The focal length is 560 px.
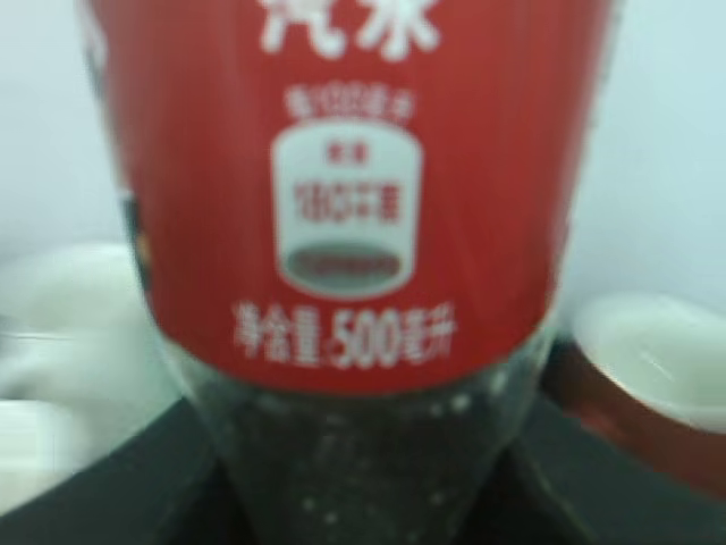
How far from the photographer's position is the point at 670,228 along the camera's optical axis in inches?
16.30

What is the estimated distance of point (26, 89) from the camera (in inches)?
15.31

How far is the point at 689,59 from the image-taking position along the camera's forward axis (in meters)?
0.35

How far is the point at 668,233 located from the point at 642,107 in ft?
0.34

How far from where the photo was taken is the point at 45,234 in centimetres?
45.1

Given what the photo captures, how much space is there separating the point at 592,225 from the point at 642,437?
0.22 m

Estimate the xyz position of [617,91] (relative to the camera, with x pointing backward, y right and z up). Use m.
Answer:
(-0.361, 0.162, 0.103)

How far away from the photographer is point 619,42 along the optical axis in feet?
1.13

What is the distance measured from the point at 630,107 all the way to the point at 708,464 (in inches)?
9.23

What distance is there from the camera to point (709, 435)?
0.21m

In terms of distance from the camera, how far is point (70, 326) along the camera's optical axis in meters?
0.29

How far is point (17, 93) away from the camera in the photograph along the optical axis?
1.282ft

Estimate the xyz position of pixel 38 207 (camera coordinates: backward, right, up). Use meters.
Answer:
(-0.439, -0.256, 0.035)

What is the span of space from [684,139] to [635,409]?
231 mm

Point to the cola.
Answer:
(342,170)
